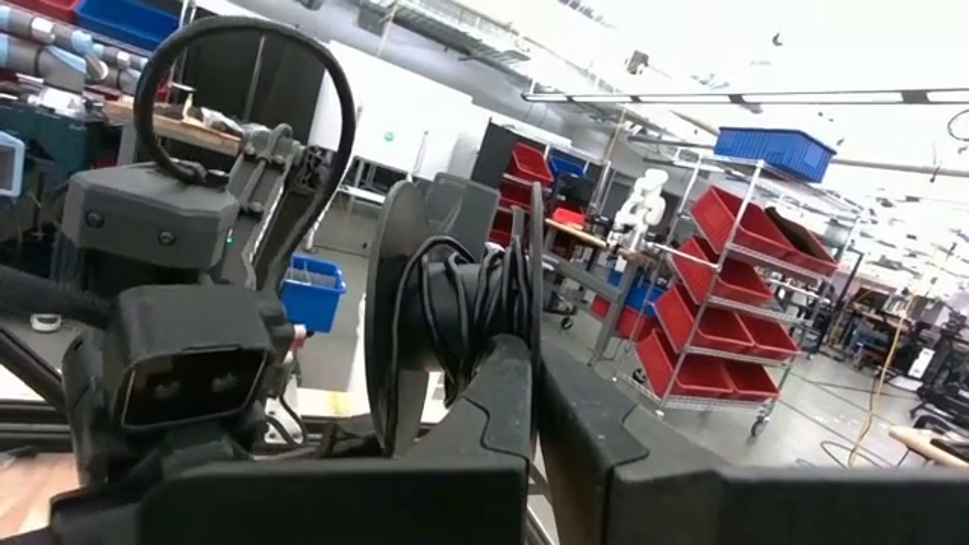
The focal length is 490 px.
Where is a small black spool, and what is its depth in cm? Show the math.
Pixel: (429, 330)
Edge pixels: (365, 318), (539, 320)
Apparent size = √((539 − 365)² + (320 − 318)²) = 174 px
Physical size ≈ 3.8 cm
Depth = focal length × physical size ÷ apparent size = 490 × 3.8 ÷ 174 = 10.7 cm
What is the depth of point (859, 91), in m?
3.732
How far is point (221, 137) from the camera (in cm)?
209.4
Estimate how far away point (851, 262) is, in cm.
503.1
